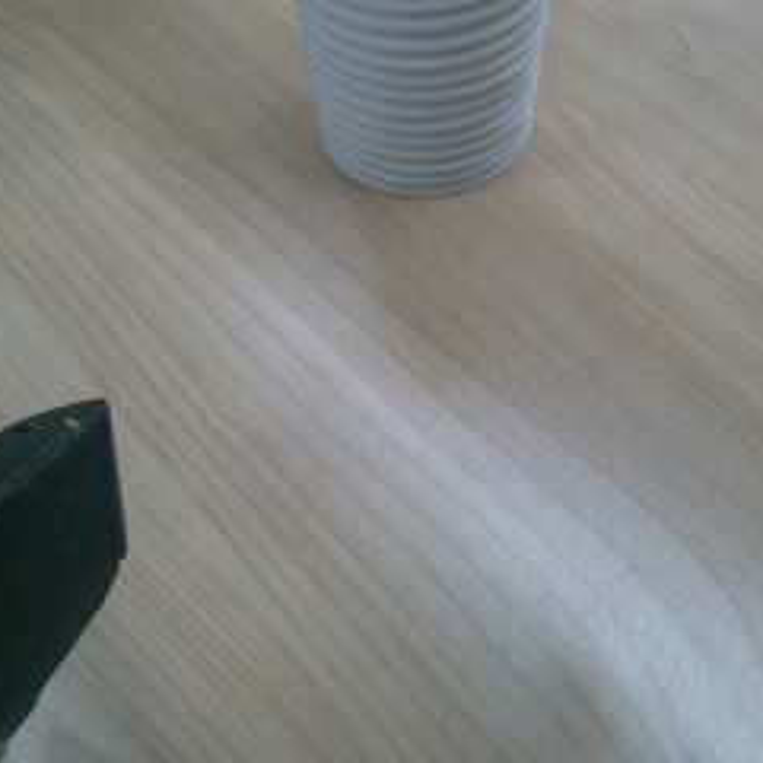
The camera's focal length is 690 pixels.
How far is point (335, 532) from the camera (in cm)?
17.2
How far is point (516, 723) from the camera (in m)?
0.149
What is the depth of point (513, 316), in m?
0.199
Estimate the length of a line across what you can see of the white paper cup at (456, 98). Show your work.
Actual size ≈ 6.7 cm
Edges: (316, 98), (535, 98)
Apparent size = 535 − 316 = 219 px
